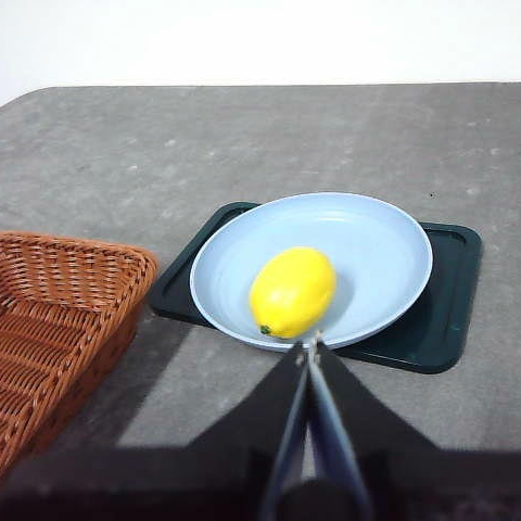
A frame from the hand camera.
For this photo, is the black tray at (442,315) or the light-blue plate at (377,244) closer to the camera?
the black tray
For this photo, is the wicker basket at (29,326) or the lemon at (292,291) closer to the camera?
the lemon
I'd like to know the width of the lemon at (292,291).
72 mm
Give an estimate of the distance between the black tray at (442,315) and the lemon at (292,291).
118 mm
